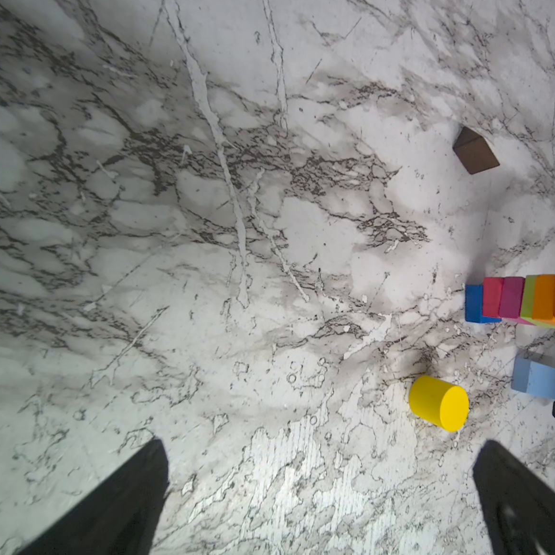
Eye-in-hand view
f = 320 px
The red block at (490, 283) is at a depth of 0.257 m.
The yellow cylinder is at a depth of 0.220 m.
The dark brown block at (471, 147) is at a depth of 0.258 m.
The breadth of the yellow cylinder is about 0.028 m.
